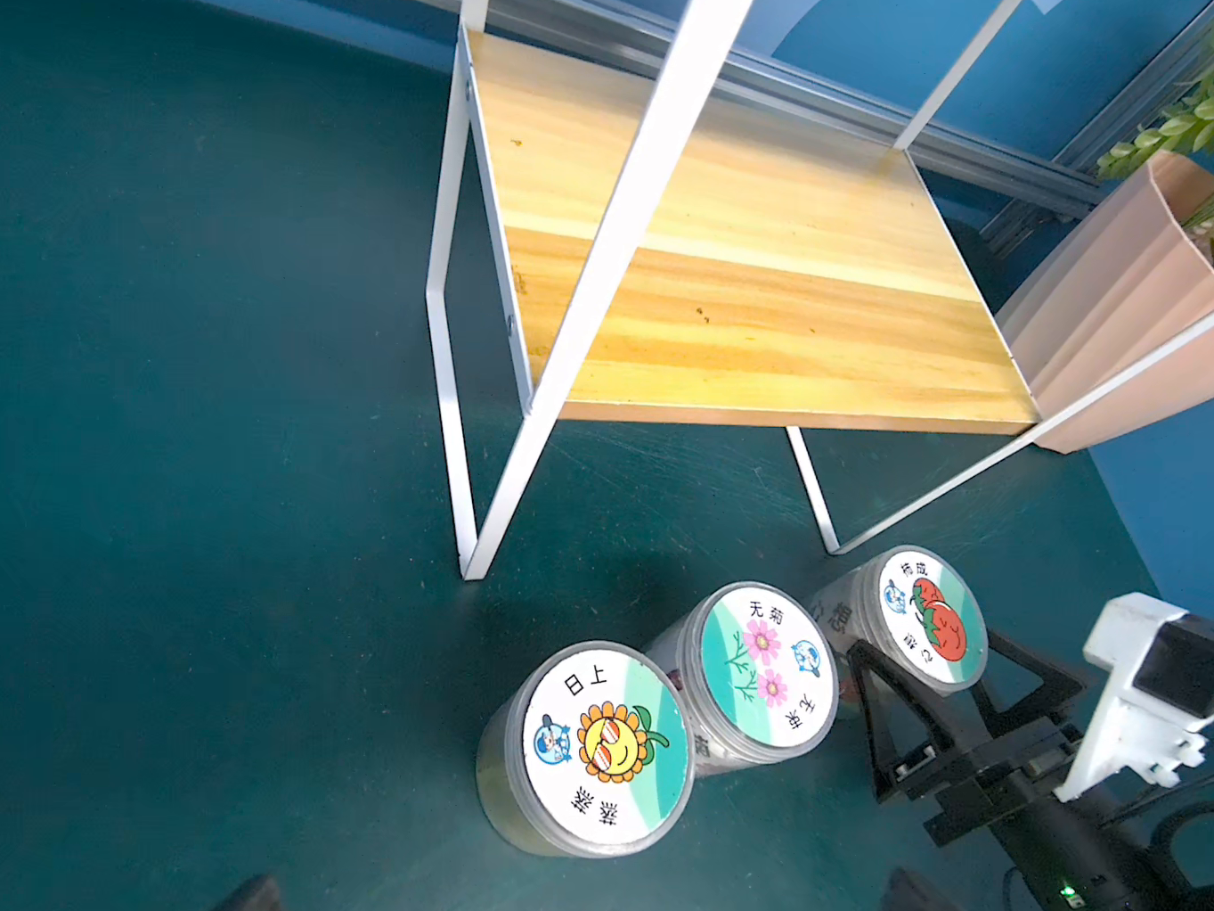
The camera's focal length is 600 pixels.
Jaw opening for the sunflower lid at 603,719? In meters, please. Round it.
0.07 m
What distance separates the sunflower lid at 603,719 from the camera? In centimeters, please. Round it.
25 cm
